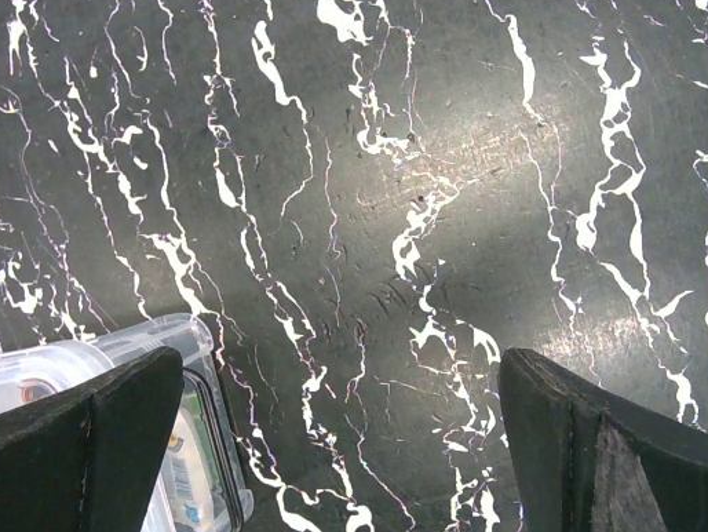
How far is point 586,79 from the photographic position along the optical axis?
30.3 cm

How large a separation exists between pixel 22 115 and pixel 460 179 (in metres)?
0.308

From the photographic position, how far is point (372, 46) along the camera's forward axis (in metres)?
0.329

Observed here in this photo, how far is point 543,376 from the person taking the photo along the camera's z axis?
0.380ft

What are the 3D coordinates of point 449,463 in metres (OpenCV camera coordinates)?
(0.062, 0.129, 0.345)

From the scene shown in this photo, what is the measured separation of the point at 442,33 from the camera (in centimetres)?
31.9

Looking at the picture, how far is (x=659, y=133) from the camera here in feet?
0.975

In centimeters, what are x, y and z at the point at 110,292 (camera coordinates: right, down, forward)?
(-17.3, 1.9, 38.9)

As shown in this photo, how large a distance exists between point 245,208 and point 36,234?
0.543 ft

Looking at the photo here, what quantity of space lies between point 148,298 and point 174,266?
0.032m

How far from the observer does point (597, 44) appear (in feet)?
0.985

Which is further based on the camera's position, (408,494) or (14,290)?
(14,290)

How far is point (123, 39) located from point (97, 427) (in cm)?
33.7

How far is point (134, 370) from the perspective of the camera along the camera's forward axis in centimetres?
12.0

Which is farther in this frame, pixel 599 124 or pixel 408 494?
pixel 408 494

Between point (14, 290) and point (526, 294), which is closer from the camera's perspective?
point (526, 294)

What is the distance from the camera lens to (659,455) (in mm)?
71

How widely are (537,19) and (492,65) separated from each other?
34 mm

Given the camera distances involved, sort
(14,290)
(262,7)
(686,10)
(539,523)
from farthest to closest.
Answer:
(14,290) → (262,7) → (686,10) → (539,523)

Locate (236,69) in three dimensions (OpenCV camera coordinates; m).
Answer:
(-0.074, -0.123, 0.350)

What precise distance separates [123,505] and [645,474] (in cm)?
9.7

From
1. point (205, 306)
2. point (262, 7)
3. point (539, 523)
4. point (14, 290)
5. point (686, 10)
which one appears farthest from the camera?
point (14, 290)

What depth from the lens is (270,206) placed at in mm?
355
